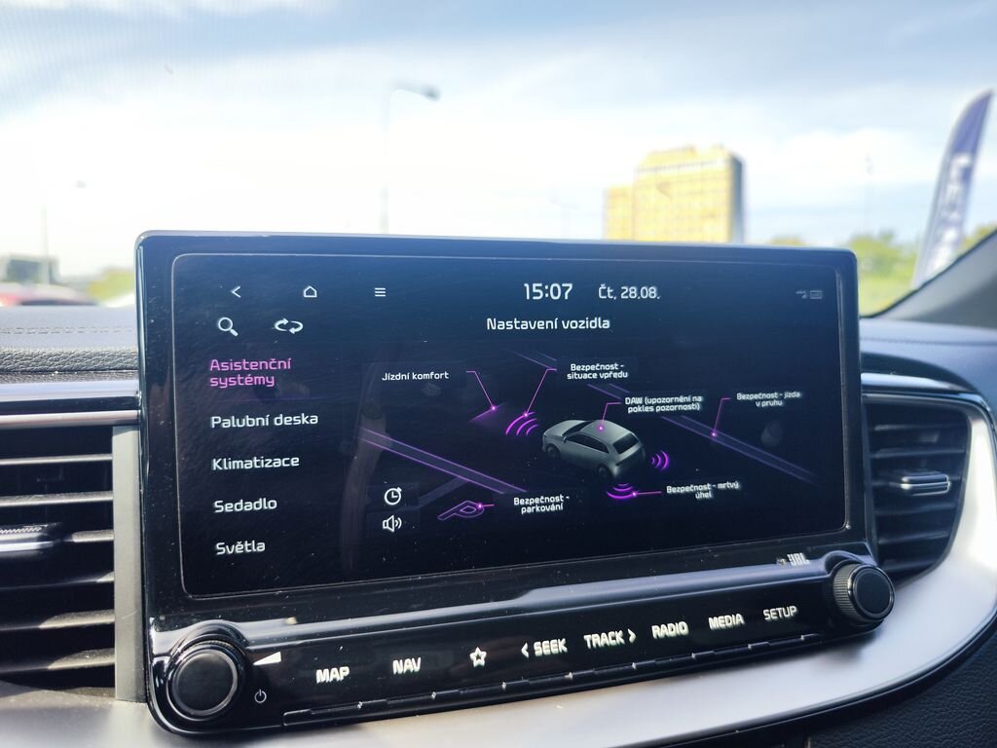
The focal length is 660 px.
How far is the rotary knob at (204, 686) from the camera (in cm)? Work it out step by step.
Edges: (205, 640), (205, 721)
Physical size ≈ 2.3 cm
Size in pixels = 721 - 640 = 81 px
Depth = focal length × physical size / size in pixels = 660 × 2.3 / 81 = 18.7 cm
